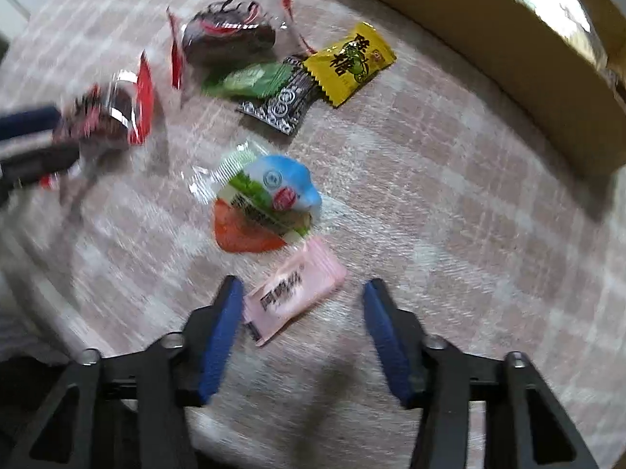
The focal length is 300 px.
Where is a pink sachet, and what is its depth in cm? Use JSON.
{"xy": [313, 270], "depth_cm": 11.8}
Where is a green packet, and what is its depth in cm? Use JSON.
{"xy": [259, 79], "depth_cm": 13.1}
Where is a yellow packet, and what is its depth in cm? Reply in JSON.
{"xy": [352, 59], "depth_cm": 13.1}
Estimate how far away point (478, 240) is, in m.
0.120
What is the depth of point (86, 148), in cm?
12.0
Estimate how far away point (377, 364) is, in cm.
11.1
